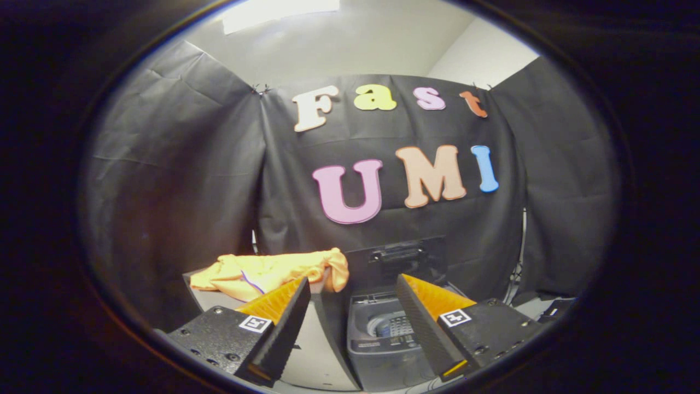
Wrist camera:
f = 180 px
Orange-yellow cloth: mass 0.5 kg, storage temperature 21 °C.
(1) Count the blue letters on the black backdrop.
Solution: There is one blue letter on the backdrop.
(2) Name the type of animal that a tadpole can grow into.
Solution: A tadpole can grow into a frog.
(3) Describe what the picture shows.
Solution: A fisheye view shows two gripper jaws in front of a washing machine and a crumpled orange-yellow cloth, with colourful letters spelling "Fast UMI" on black fabric behind them.
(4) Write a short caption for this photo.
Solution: A gripper's two jaws reach out below colourful letters on a black curtain.
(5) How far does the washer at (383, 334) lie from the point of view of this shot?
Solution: 35.9 cm
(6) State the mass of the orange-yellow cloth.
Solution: The mass of the orange-yellow cloth is 0.5 kg.
